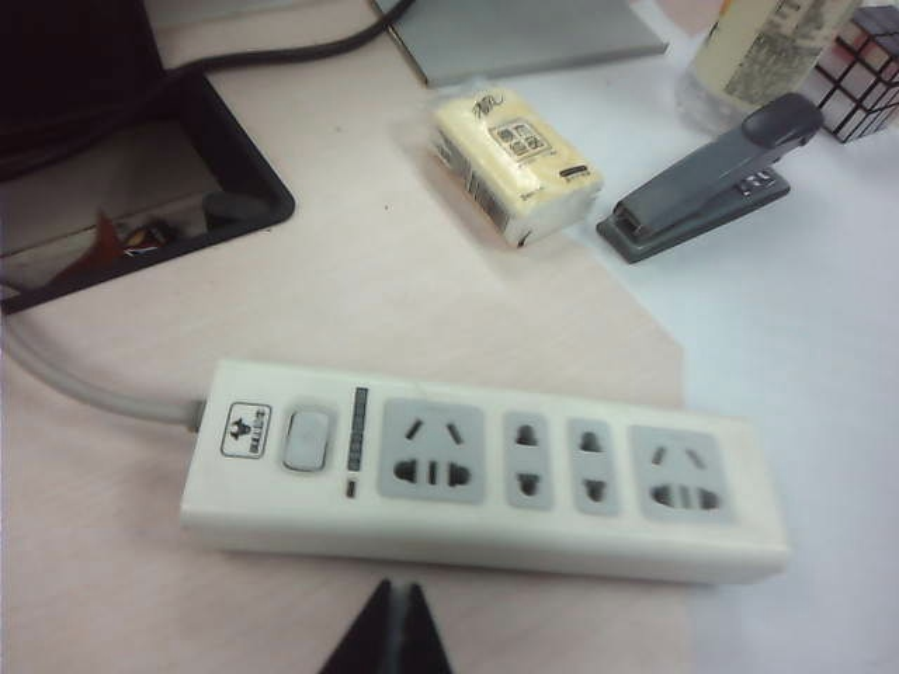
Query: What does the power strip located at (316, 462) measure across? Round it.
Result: About 6 centimetres.
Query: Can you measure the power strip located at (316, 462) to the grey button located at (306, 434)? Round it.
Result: About 1 centimetre.
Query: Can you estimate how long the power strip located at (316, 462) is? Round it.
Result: About 19 centimetres.
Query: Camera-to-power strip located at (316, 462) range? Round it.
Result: About 20 centimetres.
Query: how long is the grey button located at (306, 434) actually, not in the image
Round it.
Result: About 2 centimetres.
